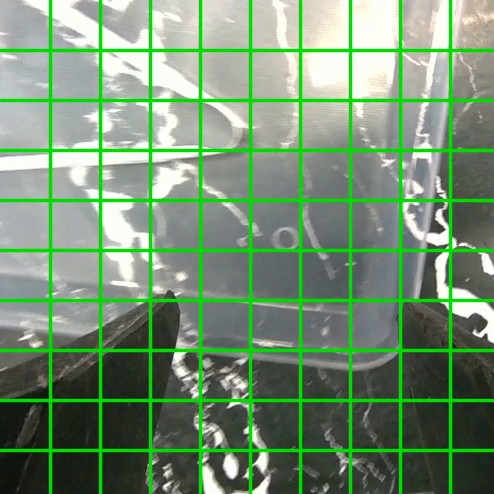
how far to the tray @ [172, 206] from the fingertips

Distance is 83 mm.

